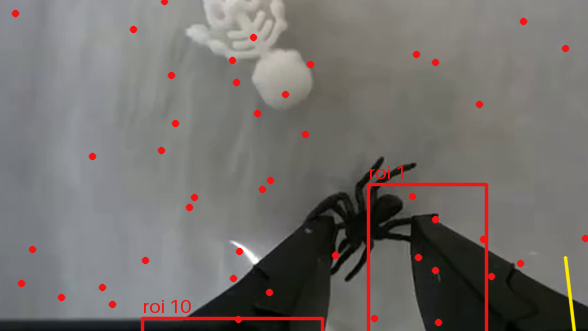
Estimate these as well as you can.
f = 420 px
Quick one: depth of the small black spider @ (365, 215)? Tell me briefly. About 0.104 meters from the camera.
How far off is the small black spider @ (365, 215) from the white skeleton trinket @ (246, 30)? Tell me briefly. Estimated: 0.053 meters.
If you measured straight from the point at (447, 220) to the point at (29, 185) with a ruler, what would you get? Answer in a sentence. My estimate is 0.099 meters.
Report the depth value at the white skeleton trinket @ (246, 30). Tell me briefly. Maybe 0.078 meters.
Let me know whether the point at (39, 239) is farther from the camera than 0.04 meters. Yes.
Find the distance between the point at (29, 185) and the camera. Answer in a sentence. The camera is 0.094 meters from the point at (29, 185).
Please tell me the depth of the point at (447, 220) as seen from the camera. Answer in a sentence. It's 0.109 meters away.
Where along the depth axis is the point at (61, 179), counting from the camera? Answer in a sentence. I'd say 0.095 meters.
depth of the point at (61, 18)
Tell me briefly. 0.084 meters from the camera.
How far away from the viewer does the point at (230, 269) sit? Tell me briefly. 0.107 meters or so.
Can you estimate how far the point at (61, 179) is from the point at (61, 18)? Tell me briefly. roughly 0.033 meters
